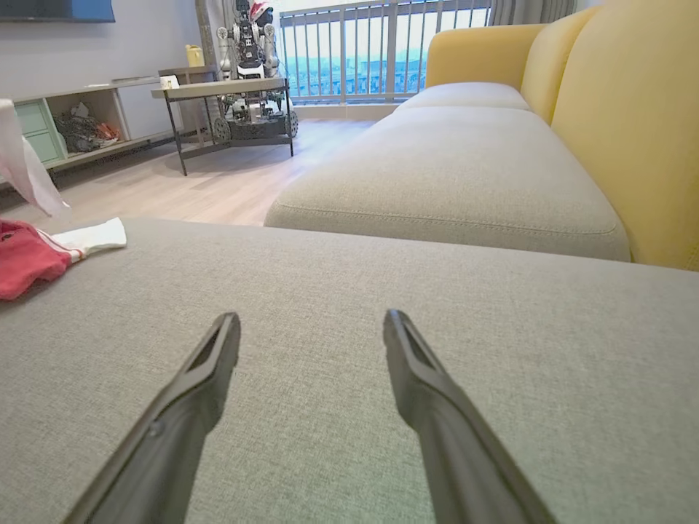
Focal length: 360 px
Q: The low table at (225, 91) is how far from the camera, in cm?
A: 192cm
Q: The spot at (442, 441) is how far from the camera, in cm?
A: 7cm
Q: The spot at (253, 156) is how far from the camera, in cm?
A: 245cm
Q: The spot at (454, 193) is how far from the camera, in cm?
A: 57cm
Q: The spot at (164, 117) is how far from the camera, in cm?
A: 254cm
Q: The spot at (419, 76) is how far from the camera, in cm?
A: 361cm
